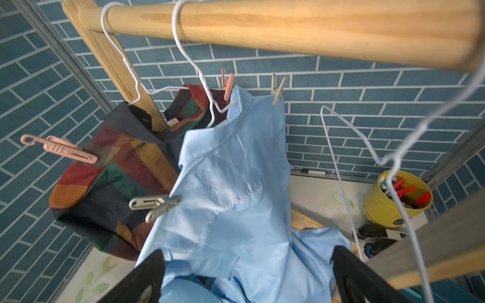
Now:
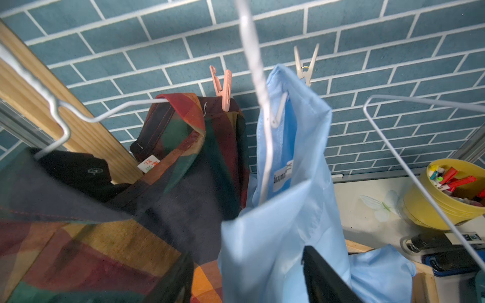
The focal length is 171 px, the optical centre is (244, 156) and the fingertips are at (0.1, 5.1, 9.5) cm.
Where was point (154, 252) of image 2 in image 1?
[167, 173]
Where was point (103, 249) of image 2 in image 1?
[144, 160]
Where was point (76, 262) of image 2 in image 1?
[132, 161]
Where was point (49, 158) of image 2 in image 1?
[131, 107]
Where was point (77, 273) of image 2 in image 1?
[132, 166]
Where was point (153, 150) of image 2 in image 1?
[176, 116]
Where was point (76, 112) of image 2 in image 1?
[144, 87]
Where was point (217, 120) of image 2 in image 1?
[218, 105]
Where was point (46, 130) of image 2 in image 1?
[123, 93]
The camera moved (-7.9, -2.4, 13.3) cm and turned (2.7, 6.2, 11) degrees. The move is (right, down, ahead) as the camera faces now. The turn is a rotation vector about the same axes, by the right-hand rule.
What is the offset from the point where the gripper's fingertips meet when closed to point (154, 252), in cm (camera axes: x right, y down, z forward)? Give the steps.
Match in image 1: (167, 173)
Lens distortion: small, but non-square pixels can throw off triangulation
Depth ≈ 20.1 cm
Right of the camera ≈ -10.7 cm
Down from the camera ≈ 10.5 cm
From the fingertips = (right, down, depth) - fingertips = (-10.7, 10.5, 20.1) - (0.1, 5.1, 9.5) = (-10.8, 5.4, 10.6) cm
Is that point where the fingertips would close? no
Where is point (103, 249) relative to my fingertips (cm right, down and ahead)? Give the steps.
Match in image 1: (144, 160)
Lens distortion: small, but non-square pixels can throw off triangulation
Depth ≈ 15.6 cm
Right of the camera ≈ -13.0 cm
Down from the camera ≈ 7.9 cm
From the fingertips = (right, down, depth) - fingertips = (-13.0, 7.9, 15.6) - (0.1, 5.1, 9.5) = (-13.1, 2.8, 6.1) cm
Is that point where the fingertips would close? no
